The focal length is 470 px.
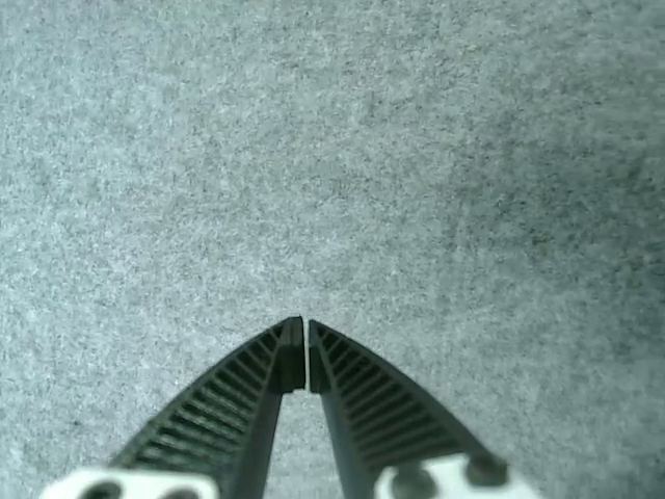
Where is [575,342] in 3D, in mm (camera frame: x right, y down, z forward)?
(122, 46, 235)

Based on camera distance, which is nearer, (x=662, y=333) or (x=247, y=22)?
(x=662, y=333)

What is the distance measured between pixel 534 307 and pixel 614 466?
0.277ft

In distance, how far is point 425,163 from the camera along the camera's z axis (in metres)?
0.256

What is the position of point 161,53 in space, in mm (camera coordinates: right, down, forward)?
(-108, -125, 300)

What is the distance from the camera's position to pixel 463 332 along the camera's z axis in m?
0.248

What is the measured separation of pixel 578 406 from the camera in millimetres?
233

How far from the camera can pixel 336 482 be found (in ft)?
0.866

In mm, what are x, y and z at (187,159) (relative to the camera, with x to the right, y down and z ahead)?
(-89, -57, 294)

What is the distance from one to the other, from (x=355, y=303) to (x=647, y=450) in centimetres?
15.9

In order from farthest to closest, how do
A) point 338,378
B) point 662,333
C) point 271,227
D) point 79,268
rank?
point 79,268 → point 271,227 → point 662,333 → point 338,378

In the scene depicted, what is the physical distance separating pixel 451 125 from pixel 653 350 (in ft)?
0.489

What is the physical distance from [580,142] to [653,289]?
79 mm

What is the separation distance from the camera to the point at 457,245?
25.0cm

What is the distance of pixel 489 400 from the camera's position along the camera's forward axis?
243 millimetres

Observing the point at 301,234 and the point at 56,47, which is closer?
the point at 301,234

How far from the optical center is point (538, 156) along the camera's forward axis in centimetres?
24.1

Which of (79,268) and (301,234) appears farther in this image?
(79,268)

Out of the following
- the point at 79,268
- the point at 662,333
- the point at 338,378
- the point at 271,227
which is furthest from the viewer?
the point at 79,268

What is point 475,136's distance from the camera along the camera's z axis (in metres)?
0.249

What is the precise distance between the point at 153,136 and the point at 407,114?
6.34 inches

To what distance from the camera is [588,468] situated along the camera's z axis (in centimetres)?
23.1

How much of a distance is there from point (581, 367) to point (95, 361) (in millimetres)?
288
